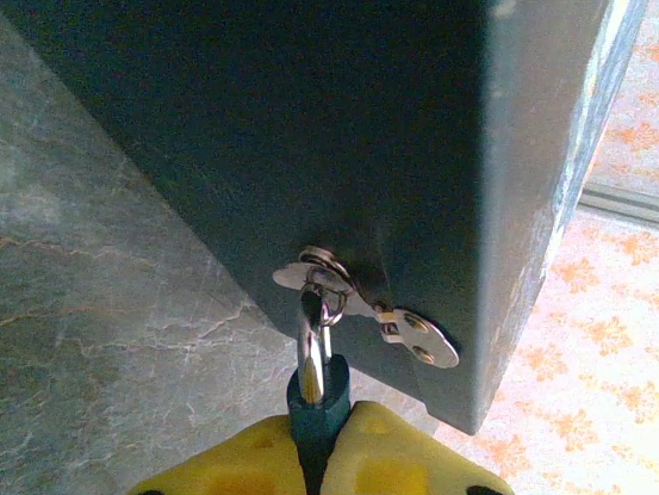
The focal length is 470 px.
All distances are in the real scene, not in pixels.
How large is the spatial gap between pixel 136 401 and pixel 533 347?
2.228 ft

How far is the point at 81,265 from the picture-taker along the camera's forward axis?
0.305 feet

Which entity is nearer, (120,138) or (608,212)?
(120,138)

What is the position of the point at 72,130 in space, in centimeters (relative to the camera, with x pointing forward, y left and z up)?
(8.3, 4.6, 2.1)

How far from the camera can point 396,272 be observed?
74 millimetres

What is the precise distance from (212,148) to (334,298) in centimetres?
3.4

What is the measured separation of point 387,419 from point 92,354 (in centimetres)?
6.7

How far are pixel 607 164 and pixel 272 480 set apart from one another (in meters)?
0.75

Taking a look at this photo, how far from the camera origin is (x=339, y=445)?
7.6cm

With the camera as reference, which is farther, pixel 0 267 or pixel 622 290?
pixel 622 290

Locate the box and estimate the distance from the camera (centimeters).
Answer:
[293,117], 5.6 centimeters

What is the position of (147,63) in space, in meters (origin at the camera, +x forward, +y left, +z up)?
(0.063, 0.025, 0.025)

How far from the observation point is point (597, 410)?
636 millimetres

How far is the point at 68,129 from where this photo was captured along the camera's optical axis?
82 millimetres

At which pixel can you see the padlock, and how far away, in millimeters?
(318, 407), 77 millimeters

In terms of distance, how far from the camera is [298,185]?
6.9cm

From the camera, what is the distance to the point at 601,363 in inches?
25.93

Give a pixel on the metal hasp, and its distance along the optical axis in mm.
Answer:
[417, 335], 87 mm

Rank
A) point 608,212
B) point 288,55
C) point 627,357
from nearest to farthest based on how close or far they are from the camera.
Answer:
point 288,55, point 627,357, point 608,212

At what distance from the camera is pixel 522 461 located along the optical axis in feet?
2.09
